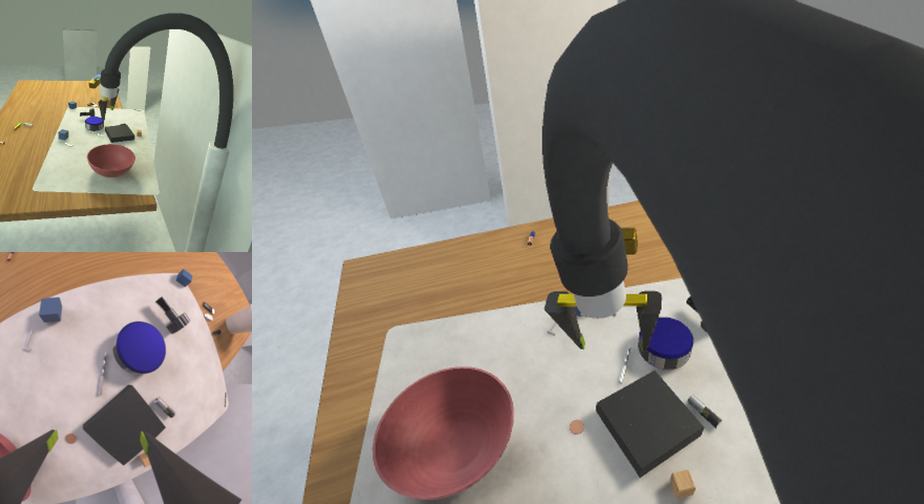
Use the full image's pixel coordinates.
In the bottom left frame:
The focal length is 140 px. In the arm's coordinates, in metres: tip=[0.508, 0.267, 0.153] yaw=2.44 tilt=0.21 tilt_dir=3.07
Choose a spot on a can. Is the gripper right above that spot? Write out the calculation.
Can: at (139, 348)
Going straight down, the gripper lands at: (92, 409)
Offset right in the image ≈ 0.068 m
Offset up in the image ≈ 0.096 m
Image right, in the arm's axes = (cos(yaw), sin(yaw)) = (cos(2.44), sin(2.44)) = (-0.764, 0.645)
Image up, in the arm's axes = (-sin(yaw), cos(yaw)) = (-0.645, -0.764)
Move = offset right × image right + offset up × image up = 0.068 × (-0.764, 0.645) + 0.096 × (-0.645, -0.764) = (-0.114, -0.029) m
New position = tip + move = (0.508, 0.267) + (-0.114, -0.029) = (0.394, 0.238) m
Distance to move = √((-0.114)² + (-0.029)²) = 0.118 m
Lined up (within 0.02 m)? 0.118 ≥ 0.02, so no
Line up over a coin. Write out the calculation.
Coin: at (71, 438)
Going straight down, the gripper lands at: (92, 409)
Offset right in the image ≈ -0.038 m
Offset up in the image ≈ -0.053 m
Image right, in the arm's axes = (cos(yaw), sin(yaw)) = (cos(2.44), sin(2.44)) = (-0.764, 0.645)
Image up, in the arm's axes = (-sin(yaw), cos(yaw)) = (-0.645, -0.764)
Move = offset right × image right + offset up × image up = -0.038 × (-0.764, 0.645) + (-0.053) × (-0.645, -0.764) = (0.063, 0.016) m
New position = tip + move = (0.508, 0.267) + (0.063, 0.016) = (0.571, 0.283) m
Distance to move = √(0.063² + 0.016²) = 0.065 m
Lined up already (within 0.02 m)? 0.065 ≥ 0.02, so no
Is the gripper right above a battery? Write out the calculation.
Battery: at (164, 407)
Going straight down, the gripper lands at: (92, 409)
Offset right in the image ≈ 0.127 m
Offset up in the image ≈ 0.000 m
Image right, in the arm's axes = (cos(yaw), sin(yaw)) = (cos(2.44), sin(2.44)) = (-0.764, 0.645)
Image up, in the arm's axes = (-sin(yaw), cos(yaw)) = (-0.645, -0.764)
Move = offset right × image right + offset up × image up = 0.127 × (-0.764, 0.645) + 0.000 × (-0.645, -0.764) = (-0.097, 0.082) m
New position = tip + move = (0.508, 0.267) + (-0.097, 0.082) = (0.411, 0.349) m
Distance to move = √((-0.097)² + 0.082²) = 0.127 m
Lined up (within 0.02 m)? 0.127 ≥ 0.02, so no
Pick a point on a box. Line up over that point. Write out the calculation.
Box: at (123, 424)
Going straight down, the gripper lands at: (92, 409)
Offset right in the image ≈ 0.048 m
Offset up in the image ≈ -0.022 m
Image right, in the arm's axes = (cos(yaw), sin(yaw)) = (cos(2.44), sin(2.44)) = (-0.764, 0.645)
Image up, in the arm's axes = (-sin(yaw), cos(yaw)) = (-0.645, -0.764)
Move = offset right × image right + offset up × image up = 0.048 × (-0.764, 0.645) + (-0.022) × (-0.645, -0.764) = (-0.022, 0.048) m
New position = tip + move = (0.508, 0.267) + (-0.022, 0.048) = (0.486, 0.315) m
Distance to move = √((-0.022)² + 0.048²) = 0.053 m
Lined up already (within 0.02 m)? 0.053 ≥ 0.02, so no
